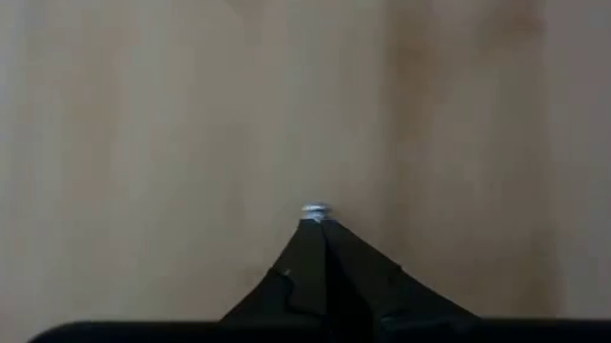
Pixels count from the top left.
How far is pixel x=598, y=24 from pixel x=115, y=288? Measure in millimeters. 174 millimeters.
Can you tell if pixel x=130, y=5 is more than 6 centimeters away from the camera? Yes.
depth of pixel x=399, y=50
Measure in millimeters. 127 millimeters.
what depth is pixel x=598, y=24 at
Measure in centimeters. 12.5 centimeters.
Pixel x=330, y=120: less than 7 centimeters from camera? No.
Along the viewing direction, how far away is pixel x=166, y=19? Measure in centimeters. 13.4 centimeters.
